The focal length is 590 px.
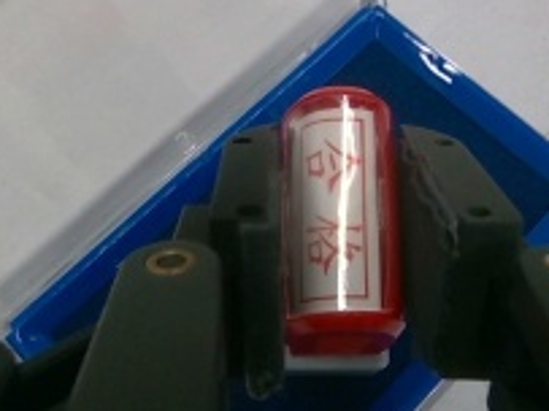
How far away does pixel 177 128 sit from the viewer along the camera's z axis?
176 mm

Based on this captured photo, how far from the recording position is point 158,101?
0.588 ft

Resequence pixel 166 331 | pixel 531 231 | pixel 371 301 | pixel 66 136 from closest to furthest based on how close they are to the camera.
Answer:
pixel 166 331, pixel 371 301, pixel 531 231, pixel 66 136

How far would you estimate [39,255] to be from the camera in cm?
16.4

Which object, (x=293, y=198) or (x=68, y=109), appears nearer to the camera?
(x=293, y=198)

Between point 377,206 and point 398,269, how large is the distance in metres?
0.012

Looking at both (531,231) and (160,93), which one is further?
(160,93)

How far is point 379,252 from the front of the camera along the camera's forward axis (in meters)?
0.101

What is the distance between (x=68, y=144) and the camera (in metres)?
0.176

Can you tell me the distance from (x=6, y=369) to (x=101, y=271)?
84 millimetres

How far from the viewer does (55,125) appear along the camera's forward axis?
178 mm

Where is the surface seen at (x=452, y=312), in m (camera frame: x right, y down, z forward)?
(0.026, 0.016, 0.084)

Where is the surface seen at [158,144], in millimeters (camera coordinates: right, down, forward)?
(-34, -18, 174)

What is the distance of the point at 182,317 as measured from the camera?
0.224ft

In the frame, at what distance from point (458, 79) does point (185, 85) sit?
80mm

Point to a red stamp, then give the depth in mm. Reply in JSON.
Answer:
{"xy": [342, 231], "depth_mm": 100}

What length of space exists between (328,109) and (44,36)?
4.79 inches

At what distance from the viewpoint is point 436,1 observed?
187 mm
